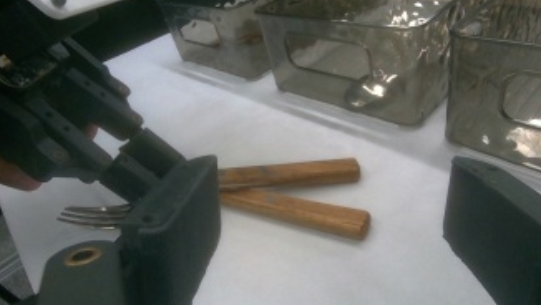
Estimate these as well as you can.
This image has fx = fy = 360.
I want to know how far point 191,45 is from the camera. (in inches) roughly 16.9 inches
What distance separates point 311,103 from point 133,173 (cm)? roughly 16.8 centimetres
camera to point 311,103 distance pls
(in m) roughly 0.319 metres
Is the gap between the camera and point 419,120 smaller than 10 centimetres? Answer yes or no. no
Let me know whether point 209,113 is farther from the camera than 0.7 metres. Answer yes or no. no
